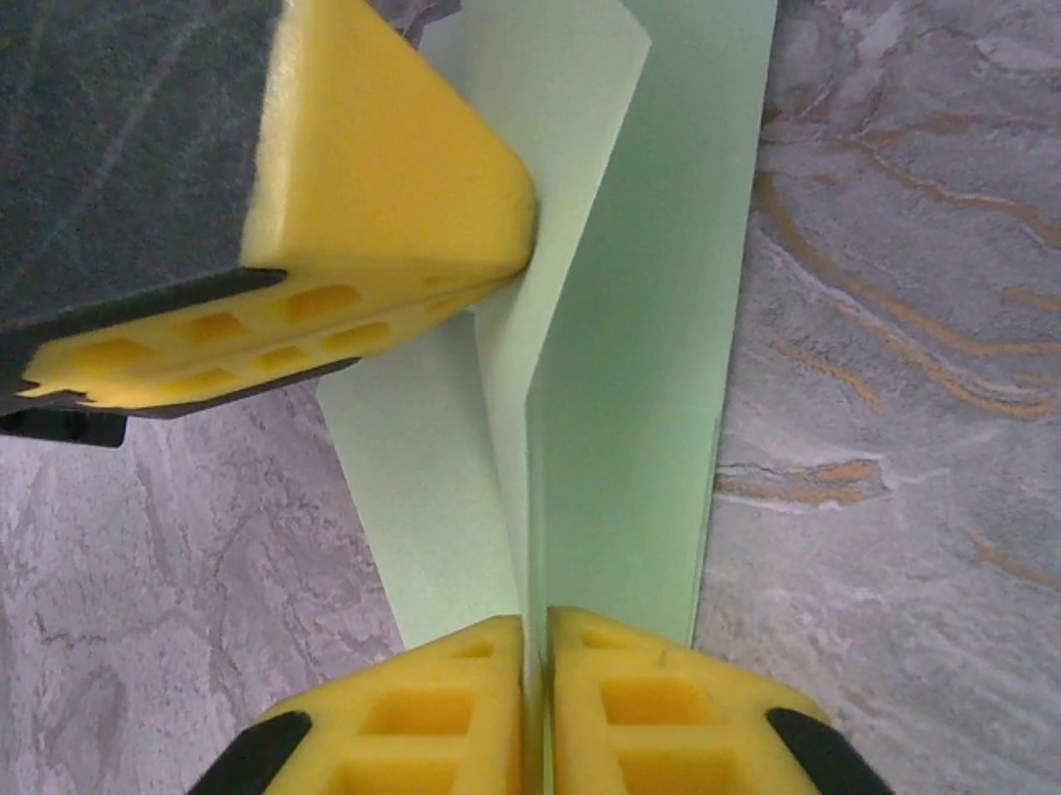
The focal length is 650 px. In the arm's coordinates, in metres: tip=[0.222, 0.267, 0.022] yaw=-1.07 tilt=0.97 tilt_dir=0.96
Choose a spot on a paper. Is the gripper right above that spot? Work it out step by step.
Paper: pixel (650, 332)
Spot straight below the gripper: (570, 644)
Offset right in the image ≈ 0.019 m
Offset up in the image ≈ 0.048 m
Image right, in the arm's axes = (cos(yaw), sin(yaw)) = (cos(-1.07), sin(-1.07)) = (0.480, -0.877)
Image up, in the arm's axes = (-sin(yaw), cos(yaw)) = (0.877, 0.480)
Move = offset right * image right + offset up * image up = 0.019 * (0.480, -0.877) + 0.048 * (0.877, 0.480) = (0.051, 0.006) m
Target = tip + move = (0.222, 0.267) + (0.051, 0.006) = (0.273, 0.273) m
Length of the move = sqrt(0.051^2 + 0.006^2) = 0.051 m
Lined up (within 0.02 m)? 0.051 >= 0.02, so no
